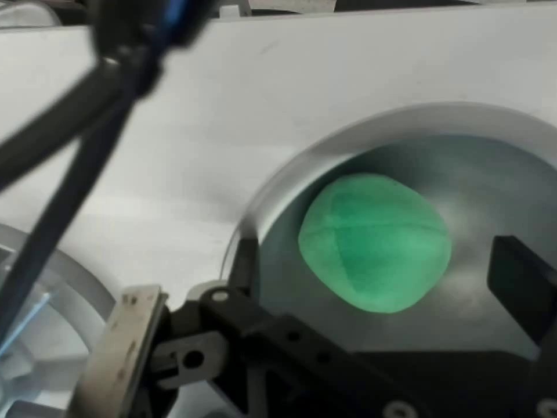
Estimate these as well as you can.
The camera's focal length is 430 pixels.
What is the true 3D distance from the sink at pixel (538, 174) to the spot at (106, 259)? Round it.
Answer:
16 centimeters.
how far between the spot at (67, 327) and the spot at (454, 318)
Round it.
Answer:
16 centimeters.
What's nearer the camera in this picture, the spot at (430, 64) or the spot at (260, 382)?
Answer:
The spot at (260, 382).
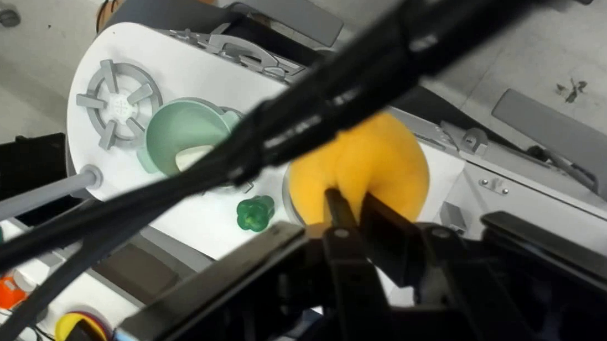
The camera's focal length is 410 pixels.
What is the true 3D distance from the spot at (28, 205) to the spot at (507, 42)? Round it.
Answer:
132 centimeters.
how far between the spot at (78, 316) and the spot at (77, 292)
Round it.
Answer:
6 centimeters.
What's nearer the camera in this picture, the spot at (10, 204) or the spot at (507, 42)?
Answer:
The spot at (10, 204).
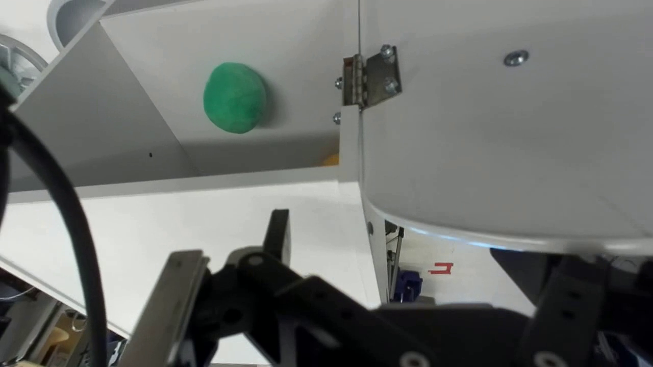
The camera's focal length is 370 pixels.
What is the true 3D distance from the spot at (579, 307) to the spot at (621, 124)? Round it.
Answer:
9 centimeters.
how far between the spot at (141, 14) and the spot at (443, 229)
Round it.
Answer:
35 centimeters.
What's nearer the camera in this picture, the spot at (429, 40) or the spot at (579, 307)?
Answer:
The spot at (579, 307).
